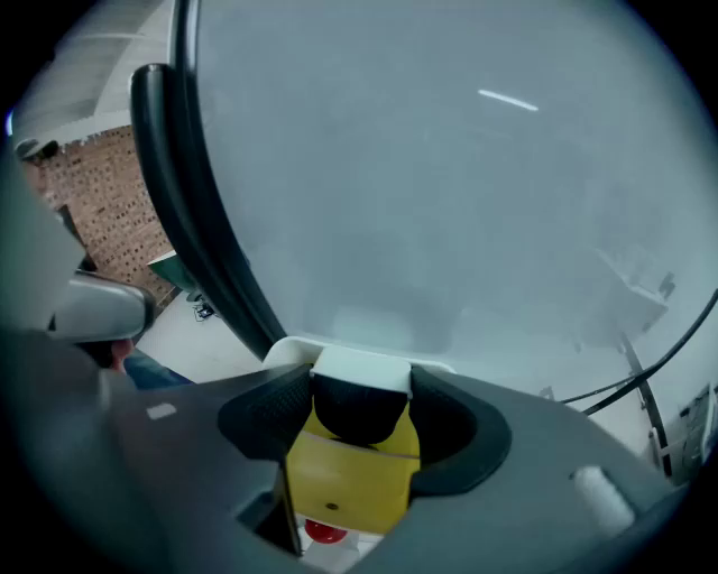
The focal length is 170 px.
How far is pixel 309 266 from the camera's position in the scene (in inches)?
2.69

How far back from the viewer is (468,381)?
0.209ft

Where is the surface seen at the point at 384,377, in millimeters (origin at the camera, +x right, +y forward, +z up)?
(13, 87, -52)

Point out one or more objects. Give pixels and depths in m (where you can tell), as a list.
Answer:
- eraser (360, 405): 0.084 m
- whiteboard box (294, 349)

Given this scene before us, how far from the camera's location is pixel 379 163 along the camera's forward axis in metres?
0.040

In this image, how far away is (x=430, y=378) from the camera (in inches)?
2.94

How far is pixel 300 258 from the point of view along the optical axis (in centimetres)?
6.7

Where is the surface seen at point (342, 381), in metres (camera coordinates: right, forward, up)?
(-0.009, 0.084, -0.053)

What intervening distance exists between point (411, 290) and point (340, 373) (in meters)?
0.060

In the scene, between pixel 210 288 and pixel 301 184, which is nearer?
pixel 301 184

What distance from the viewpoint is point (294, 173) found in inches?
1.79

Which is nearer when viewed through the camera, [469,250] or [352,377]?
[469,250]

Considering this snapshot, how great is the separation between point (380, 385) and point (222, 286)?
10.2 cm

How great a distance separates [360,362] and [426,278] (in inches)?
2.49

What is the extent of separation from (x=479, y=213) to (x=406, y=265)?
0.095 ft

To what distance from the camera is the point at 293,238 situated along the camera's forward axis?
6.1cm

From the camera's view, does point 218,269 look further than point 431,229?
Yes

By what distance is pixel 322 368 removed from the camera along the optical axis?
8.9cm
